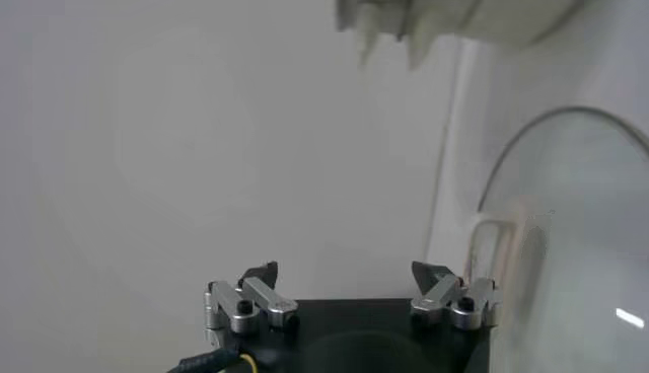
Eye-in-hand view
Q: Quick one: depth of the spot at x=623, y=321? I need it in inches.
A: About 8.5 inches from the camera.
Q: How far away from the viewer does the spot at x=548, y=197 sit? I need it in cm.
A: Depth: 30.5 centimetres.
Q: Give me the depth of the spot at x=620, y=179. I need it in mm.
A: Roughly 232 millimetres.
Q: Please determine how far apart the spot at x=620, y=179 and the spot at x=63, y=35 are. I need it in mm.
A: 929 millimetres or so.
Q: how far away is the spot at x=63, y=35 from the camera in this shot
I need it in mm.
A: It's about 681 millimetres away.
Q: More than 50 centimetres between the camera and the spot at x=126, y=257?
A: Yes
